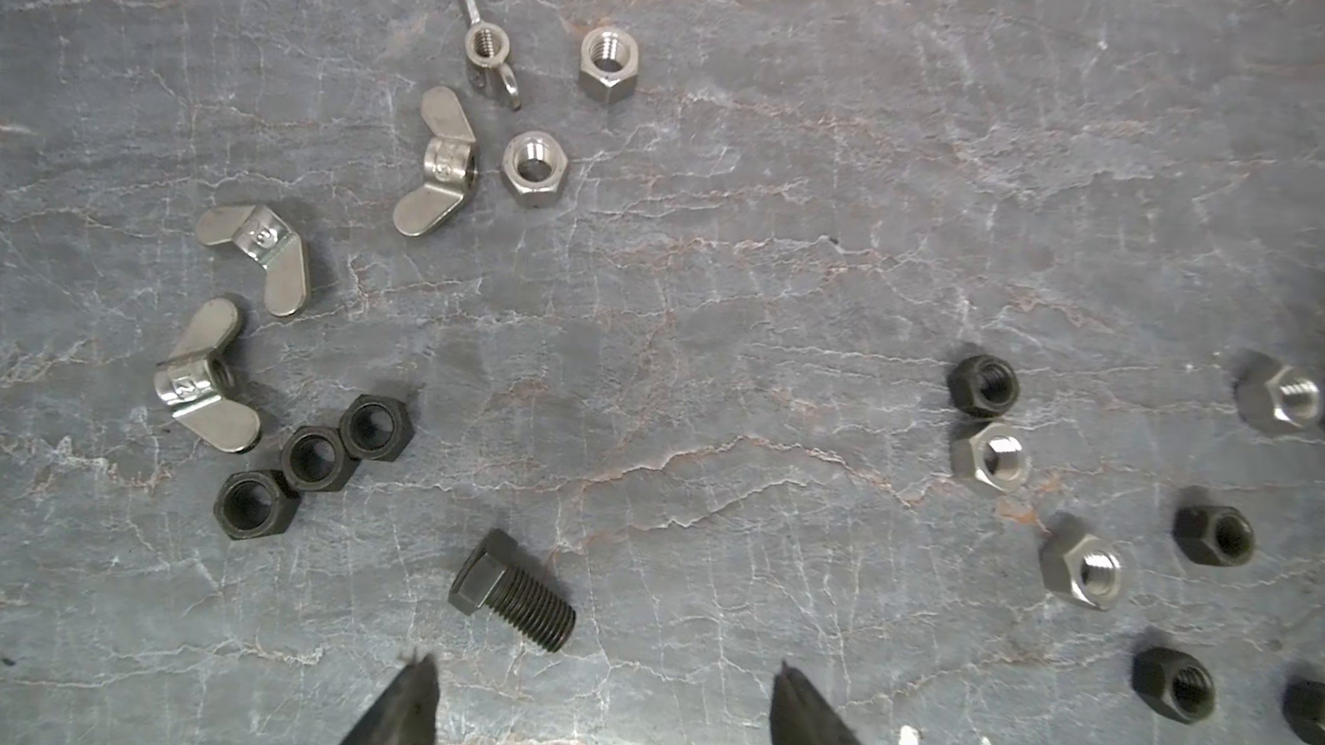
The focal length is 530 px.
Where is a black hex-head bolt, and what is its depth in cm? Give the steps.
Pixel: (493, 583)
Edge pixels: (467, 560), (569, 636)
Apparent size = √((569 − 467)² + (636 − 560)²) = 127 px
True size ≈ 4.2 cm
Distance from the camera = focal length × true size ÷ apparent size = 530 × 4.2 ÷ 127 = 17.5 cm
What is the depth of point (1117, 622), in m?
0.21
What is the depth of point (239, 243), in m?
0.18
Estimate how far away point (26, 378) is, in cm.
18.4
